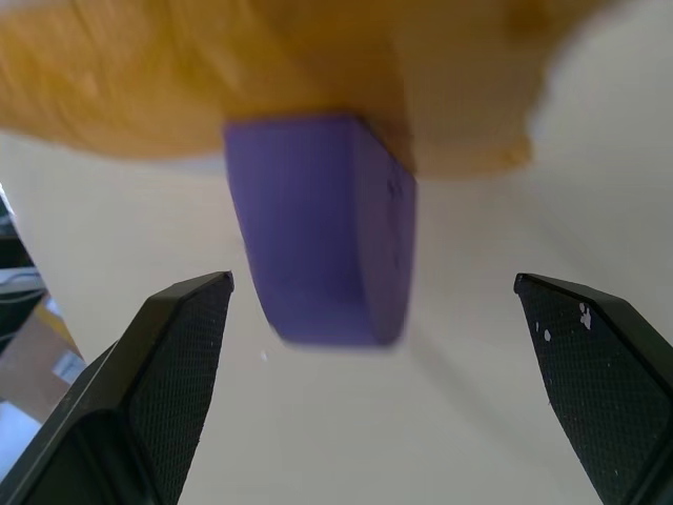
[request] How far off is the spot at pixel x=292, y=208 from whoever took this picture?
[reply] 3.1 inches.
[request] Distance between the spot at pixel x=320, y=309 and the spot at pixel x=149, y=339 please
[reply] 1.3 inches.
[request] Need depth of the spot at pixel x=613, y=408 from the camera.
[reply] 2.7 inches.
[request] depth from camera for the spot at pixel x=554, y=402
[reply] 3.5 inches.
